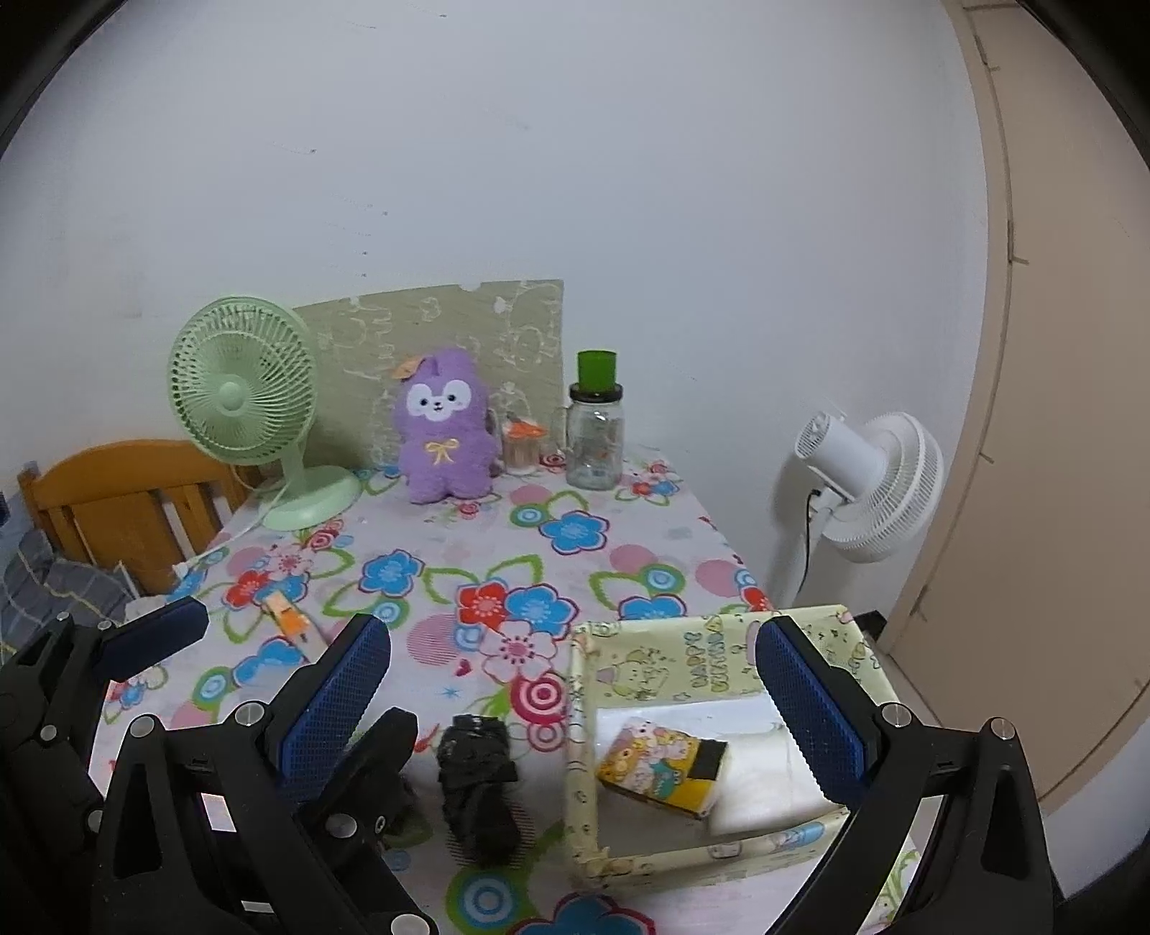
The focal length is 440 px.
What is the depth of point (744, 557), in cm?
93.1
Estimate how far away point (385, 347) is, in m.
0.619
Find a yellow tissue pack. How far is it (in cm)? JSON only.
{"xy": [662, 770], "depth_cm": 22.5}
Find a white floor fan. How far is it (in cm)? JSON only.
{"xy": [870, 490], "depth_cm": 63.9}
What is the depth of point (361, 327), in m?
0.596
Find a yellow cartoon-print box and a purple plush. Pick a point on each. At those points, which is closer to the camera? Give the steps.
Yellow cartoon-print box: pixel (662, 666), depth ≈ 27.6 cm
Purple plush: pixel (446, 425), depth ≈ 57.5 cm
Compare the depths: 27.6 < 57.5
Answer: yellow cartoon-print box
